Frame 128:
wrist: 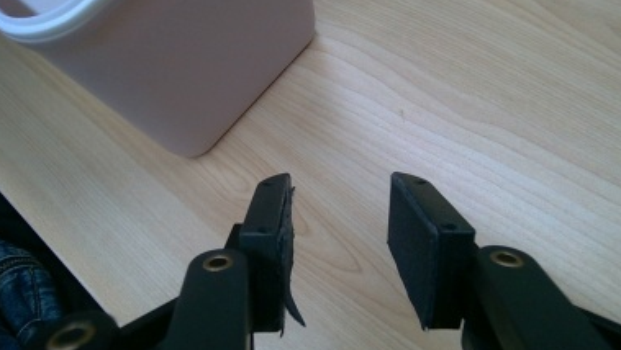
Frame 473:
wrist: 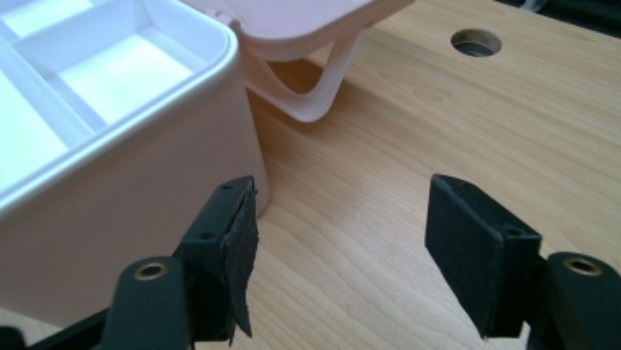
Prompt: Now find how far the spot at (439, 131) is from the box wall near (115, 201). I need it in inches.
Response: 9.7

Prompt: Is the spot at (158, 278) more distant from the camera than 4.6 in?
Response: No

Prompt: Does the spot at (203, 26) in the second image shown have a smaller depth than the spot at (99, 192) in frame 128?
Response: Yes

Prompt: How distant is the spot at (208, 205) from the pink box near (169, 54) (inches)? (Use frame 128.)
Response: 4.1

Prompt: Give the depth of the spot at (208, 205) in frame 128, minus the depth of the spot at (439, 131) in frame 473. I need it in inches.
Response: -2.2

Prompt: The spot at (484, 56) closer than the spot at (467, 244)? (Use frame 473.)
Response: No

